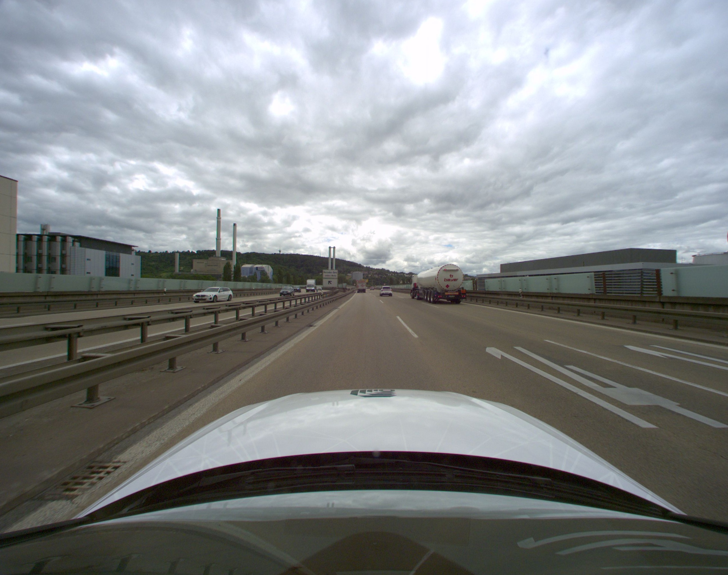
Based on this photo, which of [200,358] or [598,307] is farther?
[598,307]

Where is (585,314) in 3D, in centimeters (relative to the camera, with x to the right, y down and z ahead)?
(1049, 136, 1322)

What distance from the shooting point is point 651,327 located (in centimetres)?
910

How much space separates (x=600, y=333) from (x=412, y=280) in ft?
89.4

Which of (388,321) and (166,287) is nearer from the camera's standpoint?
(388,321)

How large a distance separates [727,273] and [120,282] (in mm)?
32532

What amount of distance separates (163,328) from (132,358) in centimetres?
631

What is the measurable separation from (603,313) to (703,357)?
21.5 ft

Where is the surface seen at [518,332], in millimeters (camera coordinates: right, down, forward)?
(4916, 1507, 8961)

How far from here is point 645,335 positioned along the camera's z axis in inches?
318

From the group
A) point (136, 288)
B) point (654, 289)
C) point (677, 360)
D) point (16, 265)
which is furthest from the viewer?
point (16, 265)

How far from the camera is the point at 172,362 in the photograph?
15.8 feet

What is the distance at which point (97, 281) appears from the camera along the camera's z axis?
1890 centimetres

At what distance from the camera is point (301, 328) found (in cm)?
1006

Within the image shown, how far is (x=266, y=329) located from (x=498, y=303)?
57.9 ft

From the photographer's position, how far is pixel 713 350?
20.3 ft

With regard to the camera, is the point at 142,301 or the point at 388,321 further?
the point at 142,301

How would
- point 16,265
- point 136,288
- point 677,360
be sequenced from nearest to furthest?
point 677,360
point 136,288
point 16,265

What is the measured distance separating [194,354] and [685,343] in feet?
38.7

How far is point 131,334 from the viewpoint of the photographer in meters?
7.47

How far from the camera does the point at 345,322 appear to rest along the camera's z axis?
39.2 ft

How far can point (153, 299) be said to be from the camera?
22.4 m

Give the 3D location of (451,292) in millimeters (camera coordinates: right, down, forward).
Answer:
(6638, 548, 21924)
